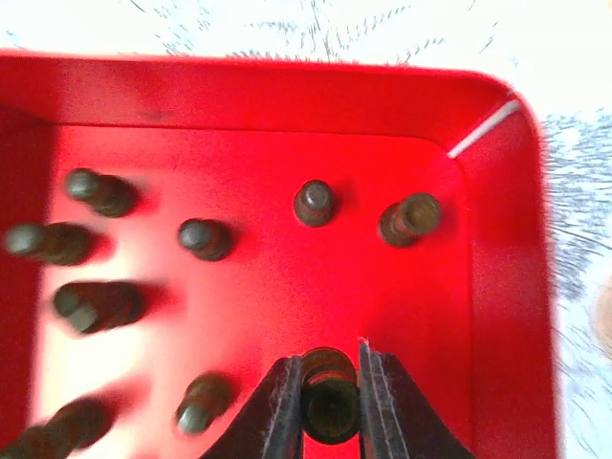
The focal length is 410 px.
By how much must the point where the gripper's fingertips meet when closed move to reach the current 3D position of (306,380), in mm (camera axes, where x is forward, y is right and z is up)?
(-16, -7, 6)

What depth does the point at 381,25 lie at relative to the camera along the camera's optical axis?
0.170 m

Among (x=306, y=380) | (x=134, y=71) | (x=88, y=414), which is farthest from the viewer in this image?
(x=88, y=414)

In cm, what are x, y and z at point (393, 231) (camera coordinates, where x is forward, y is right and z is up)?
(14.5, 3.1, -0.1)

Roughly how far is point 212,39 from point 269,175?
61mm

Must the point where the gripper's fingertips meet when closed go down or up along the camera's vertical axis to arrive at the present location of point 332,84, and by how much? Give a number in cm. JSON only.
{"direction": "up", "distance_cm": 7.6}

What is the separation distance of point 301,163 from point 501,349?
3.80 inches

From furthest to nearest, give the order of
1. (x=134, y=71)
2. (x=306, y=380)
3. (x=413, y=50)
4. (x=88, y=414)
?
(x=413, y=50), (x=88, y=414), (x=134, y=71), (x=306, y=380)

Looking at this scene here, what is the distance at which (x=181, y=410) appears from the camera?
12.5cm

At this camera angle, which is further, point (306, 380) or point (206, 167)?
point (206, 167)

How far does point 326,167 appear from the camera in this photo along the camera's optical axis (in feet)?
0.526

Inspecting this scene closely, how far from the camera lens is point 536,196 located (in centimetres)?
10.6

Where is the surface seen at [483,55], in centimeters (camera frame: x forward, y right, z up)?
(16.9, 7.5, 7.3)

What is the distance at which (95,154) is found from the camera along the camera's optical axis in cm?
15.9

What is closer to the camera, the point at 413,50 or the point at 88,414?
the point at 88,414

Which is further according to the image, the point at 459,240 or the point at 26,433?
the point at 459,240

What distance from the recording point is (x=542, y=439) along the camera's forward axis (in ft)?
0.341

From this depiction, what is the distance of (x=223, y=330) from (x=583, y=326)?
5.55 inches

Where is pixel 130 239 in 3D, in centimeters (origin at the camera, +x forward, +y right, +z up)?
(15.6, -6.5, -0.4)

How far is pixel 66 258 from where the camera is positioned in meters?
0.147

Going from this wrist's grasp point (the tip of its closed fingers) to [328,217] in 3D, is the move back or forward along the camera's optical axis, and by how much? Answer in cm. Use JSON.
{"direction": "forward", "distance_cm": 5.6}

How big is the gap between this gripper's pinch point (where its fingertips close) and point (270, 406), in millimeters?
31

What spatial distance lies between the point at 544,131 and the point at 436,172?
2.04 inches

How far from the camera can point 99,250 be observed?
0.155 meters

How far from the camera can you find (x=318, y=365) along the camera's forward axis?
0.279 ft

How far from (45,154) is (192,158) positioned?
0.180 feet

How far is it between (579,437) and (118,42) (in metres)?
0.239
